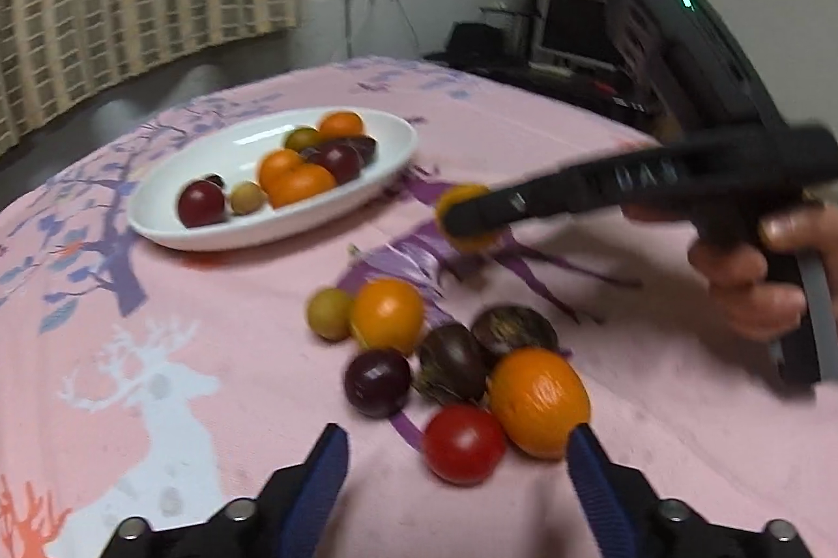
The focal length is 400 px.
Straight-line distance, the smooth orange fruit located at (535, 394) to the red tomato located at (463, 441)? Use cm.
3 centimeters
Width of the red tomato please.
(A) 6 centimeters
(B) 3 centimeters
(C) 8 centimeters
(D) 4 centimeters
B
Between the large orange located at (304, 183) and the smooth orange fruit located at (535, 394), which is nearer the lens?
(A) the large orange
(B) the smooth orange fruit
B
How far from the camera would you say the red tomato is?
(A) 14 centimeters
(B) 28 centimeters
A
